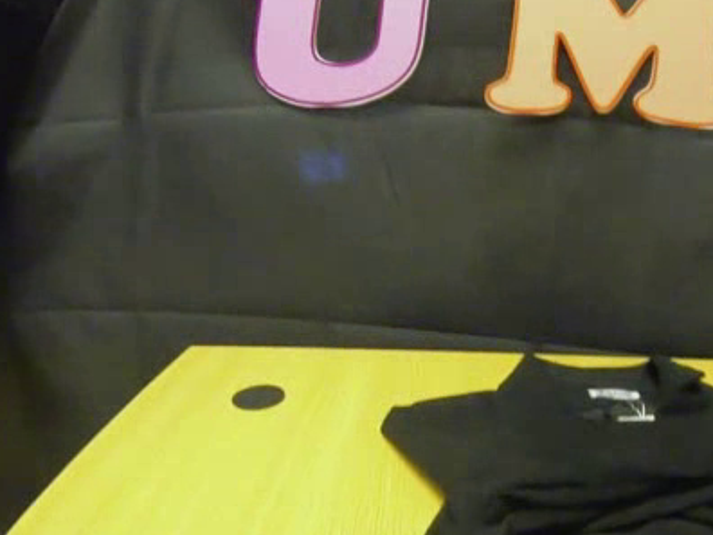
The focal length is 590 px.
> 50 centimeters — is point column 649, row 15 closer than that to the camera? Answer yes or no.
No
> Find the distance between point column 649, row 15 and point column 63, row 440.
Approximately 1196 millimeters
